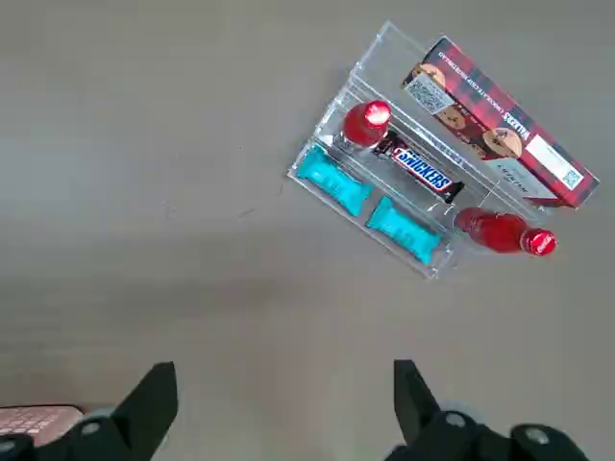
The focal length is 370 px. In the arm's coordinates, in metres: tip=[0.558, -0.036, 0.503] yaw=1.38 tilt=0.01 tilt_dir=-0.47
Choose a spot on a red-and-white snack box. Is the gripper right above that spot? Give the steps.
Red-and-white snack box: pixel (500, 121)
Where the gripper would land: (305, 229)
Gap right in the image ≈ 0.212 m
Gap up in the image ≈ 0.141 m
Image right, in the arm's axes = (cos(yaw), sin(yaw)) = (cos(1.38), sin(1.38)) = (0.190, 0.982)
Image up, in the arm's axes = (-sin(yaw), cos(yaw)) = (-0.982, 0.190)
Move = gap right * image right + gap up * image up = 0.212 * (0.190, 0.982) + 0.141 * (-0.982, 0.190) = (-0.098, 0.235) m
New position = tip + move = (0.558, -0.036) + (-0.098, 0.235) = (0.460, 0.199) m
Length of the move = sqrt((-0.098)^2 + 0.235^2) = 0.255 m
Lined up (within 0.02 m)? 0.255 >= 0.02, so no
